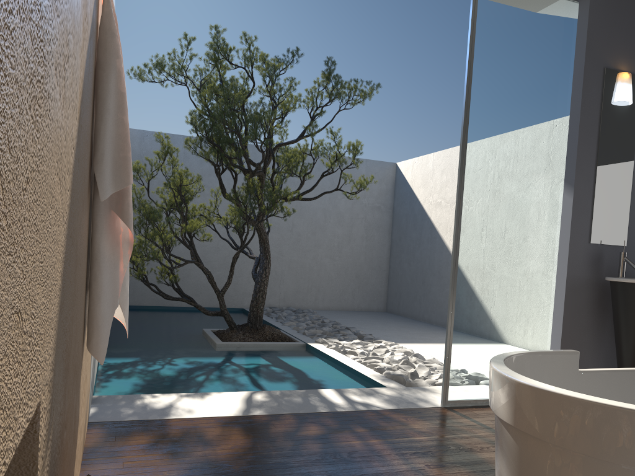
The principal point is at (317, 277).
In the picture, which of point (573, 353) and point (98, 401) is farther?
point (98, 401)

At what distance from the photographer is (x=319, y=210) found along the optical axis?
9.63 m

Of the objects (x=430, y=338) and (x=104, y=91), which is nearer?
(x=104, y=91)

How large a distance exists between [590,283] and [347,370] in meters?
2.16

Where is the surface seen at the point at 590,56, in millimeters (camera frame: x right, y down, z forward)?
(1949, -1581, 3922)

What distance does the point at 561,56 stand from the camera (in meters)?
3.98

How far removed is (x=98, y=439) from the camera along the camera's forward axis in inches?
110

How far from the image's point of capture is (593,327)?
161 inches

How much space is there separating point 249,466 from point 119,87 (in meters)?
1.74

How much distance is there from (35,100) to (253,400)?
316cm

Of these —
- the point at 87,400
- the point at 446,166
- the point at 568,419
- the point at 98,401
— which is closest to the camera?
the point at 568,419

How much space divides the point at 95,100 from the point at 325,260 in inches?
300

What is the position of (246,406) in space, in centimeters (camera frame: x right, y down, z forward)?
(-46, 83, 354)

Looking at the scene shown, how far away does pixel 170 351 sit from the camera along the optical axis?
213 inches

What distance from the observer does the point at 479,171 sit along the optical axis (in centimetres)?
380

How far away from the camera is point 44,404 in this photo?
0.98m

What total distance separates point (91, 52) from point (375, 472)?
2.10m

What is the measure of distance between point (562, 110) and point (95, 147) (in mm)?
3364

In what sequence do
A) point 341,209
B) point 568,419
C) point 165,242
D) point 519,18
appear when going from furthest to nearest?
point 341,209
point 165,242
point 519,18
point 568,419

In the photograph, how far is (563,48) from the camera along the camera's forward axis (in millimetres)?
3981

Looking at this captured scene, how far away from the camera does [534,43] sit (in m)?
3.89

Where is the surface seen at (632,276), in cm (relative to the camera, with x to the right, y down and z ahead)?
(241, -1, 420)

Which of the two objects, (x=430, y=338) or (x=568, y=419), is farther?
(x=430, y=338)
